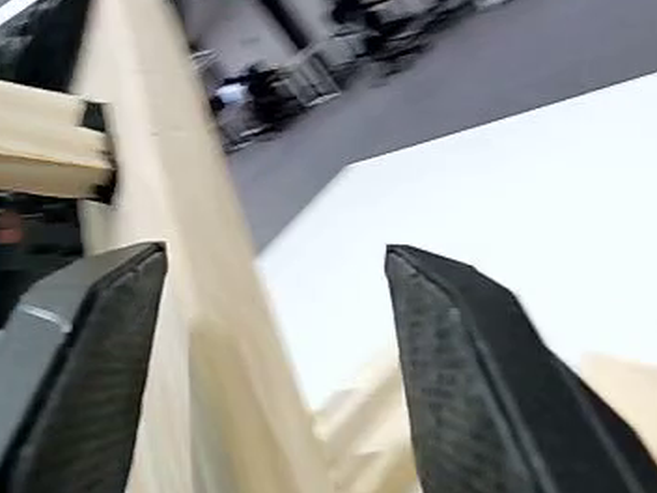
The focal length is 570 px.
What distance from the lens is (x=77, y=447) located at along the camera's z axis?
0.211ft

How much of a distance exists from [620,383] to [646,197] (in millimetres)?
162

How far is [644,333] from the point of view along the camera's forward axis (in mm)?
278

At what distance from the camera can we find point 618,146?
42.1 centimetres

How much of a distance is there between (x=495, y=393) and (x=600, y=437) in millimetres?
10

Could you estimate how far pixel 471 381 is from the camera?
67mm

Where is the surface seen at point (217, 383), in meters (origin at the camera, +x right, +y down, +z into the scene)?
(-0.019, 0.024, 0.098)

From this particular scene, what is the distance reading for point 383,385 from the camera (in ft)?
1.112

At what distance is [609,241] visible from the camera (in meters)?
0.347

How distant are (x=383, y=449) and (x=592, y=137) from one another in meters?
0.303

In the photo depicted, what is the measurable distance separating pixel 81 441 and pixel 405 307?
0.049m

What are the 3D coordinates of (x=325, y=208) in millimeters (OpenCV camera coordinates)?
(-5, -54, 797)

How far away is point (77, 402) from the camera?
64 millimetres

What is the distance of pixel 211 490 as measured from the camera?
0.098 m

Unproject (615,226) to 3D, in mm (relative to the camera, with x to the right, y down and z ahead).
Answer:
(169, -12, 354)

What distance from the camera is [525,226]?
41.8cm
